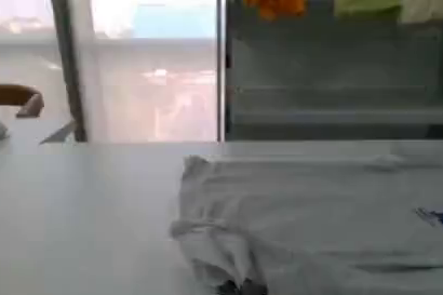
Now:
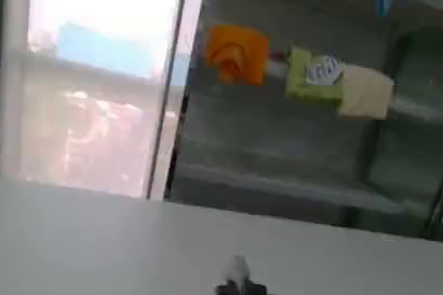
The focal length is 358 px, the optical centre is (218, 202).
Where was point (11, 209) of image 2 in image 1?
[79, 162]
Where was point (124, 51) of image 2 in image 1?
[176, 16]
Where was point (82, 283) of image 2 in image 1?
[125, 203]
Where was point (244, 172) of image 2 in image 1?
[304, 109]
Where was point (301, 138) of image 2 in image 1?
[369, 62]
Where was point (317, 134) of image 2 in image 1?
[386, 54]
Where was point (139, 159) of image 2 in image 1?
[208, 118]
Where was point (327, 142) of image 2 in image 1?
[400, 60]
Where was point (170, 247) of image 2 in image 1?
[202, 174]
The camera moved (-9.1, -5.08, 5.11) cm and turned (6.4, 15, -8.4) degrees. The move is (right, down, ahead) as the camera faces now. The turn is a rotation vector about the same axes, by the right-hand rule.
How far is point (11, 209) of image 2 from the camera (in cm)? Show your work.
In image 1: (79, 162)
Lens distortion: small
Corrected for the turn = (79, 162) rotated by (-6.4, -15, 8.4) degrees = (-36, 169)
Disparity in x = -36 - 11 = -47 px
Pixels from centre = -36 - 218 = -254 px
Depth = (focal length * move right - pixels from centre * move ahead) / disparity = (358 * (-9.1) - (-254) * 5.11) / (-47) = (-3257.8 - (-1297.94)) / (-47) = -1959.86 / (-47) = 41.7 cm
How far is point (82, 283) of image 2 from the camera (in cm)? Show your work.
In image 1: (125, 203)
Lens distortion: small
Corrected for the turn = (125, 203) rotated by (-6.4, -15, 8.4) degrees = (12, 223)
Disparity in x = 12 - 82 = -70 px
Pixels from centre = 12 - 218 = -206 px
Depth = (focal length * move right - pixels from centre * move ahead) / disparity = (358 * (-9.1) - (-206) * 5.11) / (-70) = (-3257.8 - (-1052.66)) / (-70) = -2205.14 / (-70) = 31.5 cm
